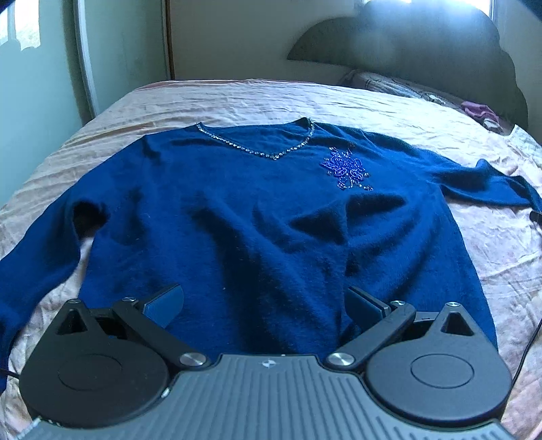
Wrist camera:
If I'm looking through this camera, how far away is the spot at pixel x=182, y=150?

roughly 31.8 cm

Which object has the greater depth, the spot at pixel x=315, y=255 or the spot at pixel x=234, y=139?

the spot at pixel x=234, y=139

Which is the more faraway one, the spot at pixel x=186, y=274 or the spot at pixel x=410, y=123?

the spot at pixel x=410, y=123

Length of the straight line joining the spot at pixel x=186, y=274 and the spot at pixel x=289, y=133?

roughly 27.5 cm

